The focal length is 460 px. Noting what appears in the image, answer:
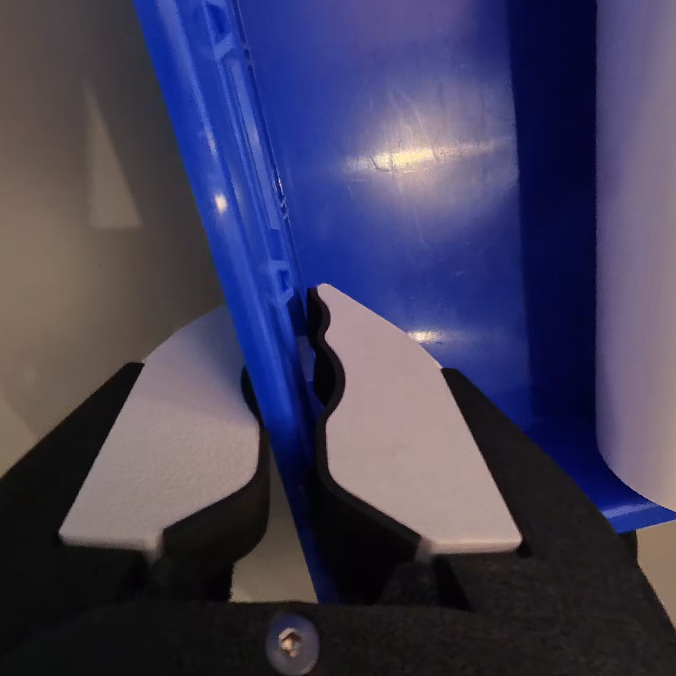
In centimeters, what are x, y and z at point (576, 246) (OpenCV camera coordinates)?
(8.7, -3.5, 17.9)

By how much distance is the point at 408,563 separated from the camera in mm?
64

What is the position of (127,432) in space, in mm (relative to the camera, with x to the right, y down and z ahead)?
(-37, 16, 77)

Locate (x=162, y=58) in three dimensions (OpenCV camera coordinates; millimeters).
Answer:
(-25, -40, 62)

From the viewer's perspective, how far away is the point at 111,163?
0.477 feet

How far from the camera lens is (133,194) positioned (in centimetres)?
15.1

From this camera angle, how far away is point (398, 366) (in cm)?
9.8

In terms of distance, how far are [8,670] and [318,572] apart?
0.08m

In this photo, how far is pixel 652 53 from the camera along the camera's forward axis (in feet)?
0.37

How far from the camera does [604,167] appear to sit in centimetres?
13.9

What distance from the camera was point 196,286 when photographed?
0.559 ft

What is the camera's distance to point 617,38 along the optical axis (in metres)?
0.12

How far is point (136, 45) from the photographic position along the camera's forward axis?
132 millimetres
